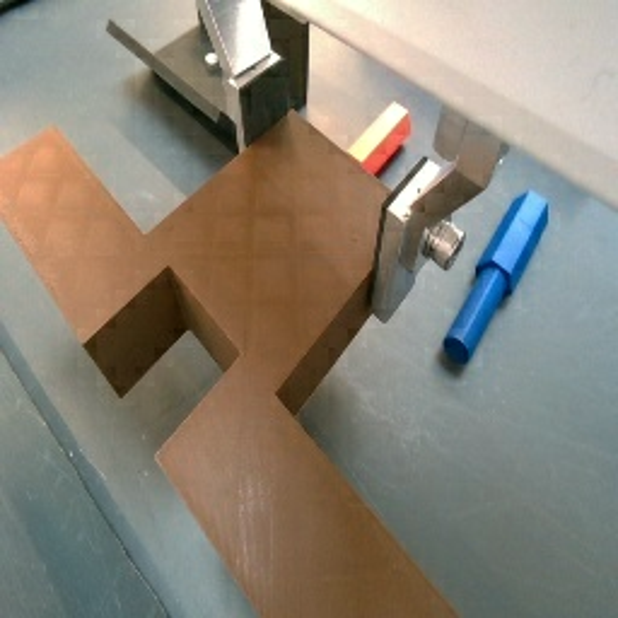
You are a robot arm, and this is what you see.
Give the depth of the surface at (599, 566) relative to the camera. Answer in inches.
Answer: Approx. 6.3 inches
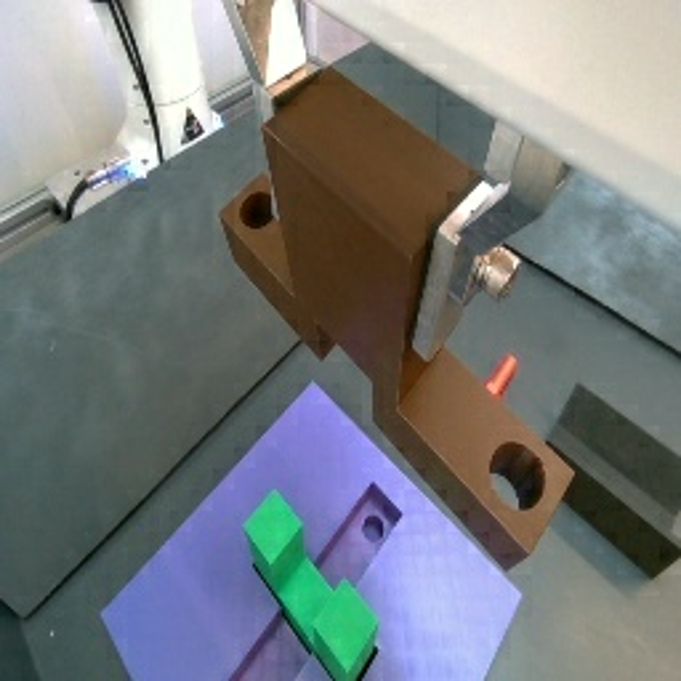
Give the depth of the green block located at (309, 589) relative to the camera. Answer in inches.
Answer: Approx. 12.3 inches
